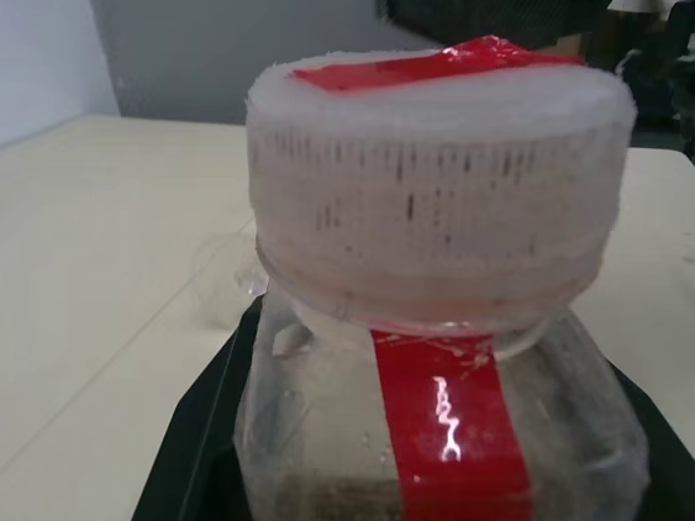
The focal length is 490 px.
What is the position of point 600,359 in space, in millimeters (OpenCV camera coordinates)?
(36, 14, 69)

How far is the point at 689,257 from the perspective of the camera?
1.231ft

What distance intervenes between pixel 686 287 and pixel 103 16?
32.67 inches

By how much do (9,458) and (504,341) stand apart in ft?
0.869

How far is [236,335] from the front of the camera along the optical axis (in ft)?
0.249

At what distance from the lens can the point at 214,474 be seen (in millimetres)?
61

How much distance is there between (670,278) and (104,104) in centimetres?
81.5

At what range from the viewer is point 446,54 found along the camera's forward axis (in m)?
0.070

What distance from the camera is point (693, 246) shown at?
0.389 meters

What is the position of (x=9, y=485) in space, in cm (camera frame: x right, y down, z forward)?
(-15.4, 10.3, 22.3)

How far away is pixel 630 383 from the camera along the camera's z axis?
0.071m

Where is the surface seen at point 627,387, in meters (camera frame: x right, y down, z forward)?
(0.042, 0.019, 0.071)

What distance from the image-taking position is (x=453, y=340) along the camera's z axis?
0.204 ft

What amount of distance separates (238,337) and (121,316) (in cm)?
28.9

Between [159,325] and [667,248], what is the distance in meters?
0.394

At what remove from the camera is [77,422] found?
0.253m

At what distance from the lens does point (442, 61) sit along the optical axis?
6.8cm
